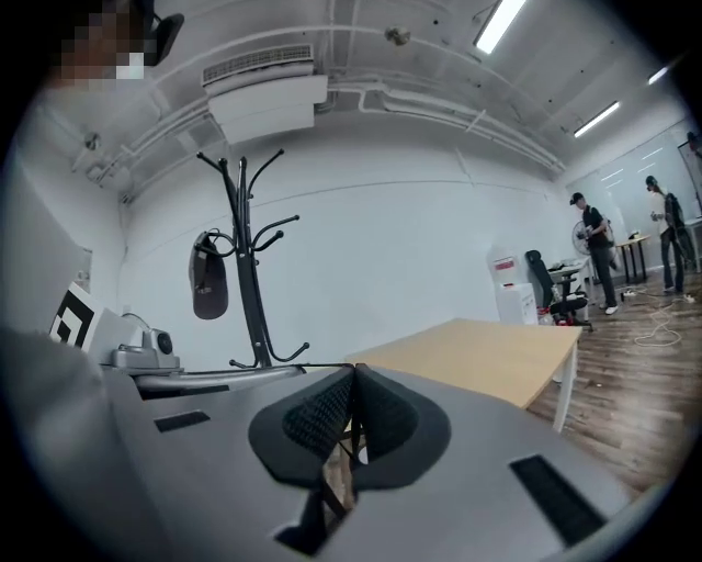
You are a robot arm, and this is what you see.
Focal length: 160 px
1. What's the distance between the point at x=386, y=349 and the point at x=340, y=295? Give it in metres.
0.5m
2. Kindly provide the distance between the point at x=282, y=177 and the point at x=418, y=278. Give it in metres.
1.6m
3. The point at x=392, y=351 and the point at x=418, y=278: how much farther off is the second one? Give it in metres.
0.3m
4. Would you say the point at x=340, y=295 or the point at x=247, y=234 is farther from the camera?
the point at x=340, y=295
